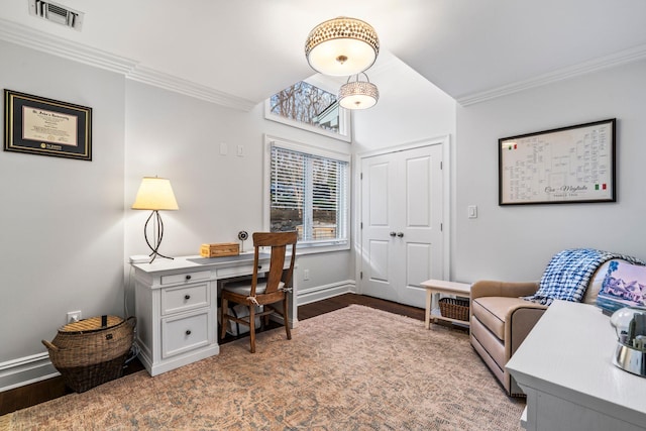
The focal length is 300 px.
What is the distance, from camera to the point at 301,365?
2.21 meters

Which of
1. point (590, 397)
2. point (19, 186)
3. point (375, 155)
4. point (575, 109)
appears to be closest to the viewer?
point (590, 397)

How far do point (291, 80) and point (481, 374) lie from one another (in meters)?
2.80

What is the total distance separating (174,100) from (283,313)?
87.4 inches

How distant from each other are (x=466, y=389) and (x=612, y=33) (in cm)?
254

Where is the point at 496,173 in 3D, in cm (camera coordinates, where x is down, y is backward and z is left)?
(-41, -291, -168)

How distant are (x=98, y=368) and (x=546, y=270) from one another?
329cm

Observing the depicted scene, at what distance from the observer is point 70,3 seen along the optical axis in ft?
5.86

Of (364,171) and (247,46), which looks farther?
(364,171)

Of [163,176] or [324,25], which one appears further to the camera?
[163,176]

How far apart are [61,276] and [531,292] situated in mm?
3591

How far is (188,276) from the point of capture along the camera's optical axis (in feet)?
7.50

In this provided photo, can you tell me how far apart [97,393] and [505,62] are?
3707 millimetres

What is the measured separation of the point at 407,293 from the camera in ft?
12.5

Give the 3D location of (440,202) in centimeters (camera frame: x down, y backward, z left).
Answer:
(-15, -352, -138)

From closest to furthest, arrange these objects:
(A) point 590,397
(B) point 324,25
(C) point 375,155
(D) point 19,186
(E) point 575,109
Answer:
(A) point 590,397, (B) point 324,25, (D) point 19,186, (E) point 575,109, (C) point 375,155

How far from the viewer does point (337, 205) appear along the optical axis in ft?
14.4

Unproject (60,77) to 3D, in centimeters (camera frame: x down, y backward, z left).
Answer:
(-100, -217, 190)

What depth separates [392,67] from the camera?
3.86m

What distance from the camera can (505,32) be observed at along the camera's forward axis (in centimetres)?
199

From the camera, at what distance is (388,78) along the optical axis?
3951 millimetres

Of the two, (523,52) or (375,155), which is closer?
(523,52)

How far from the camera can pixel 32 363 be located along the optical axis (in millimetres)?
2037
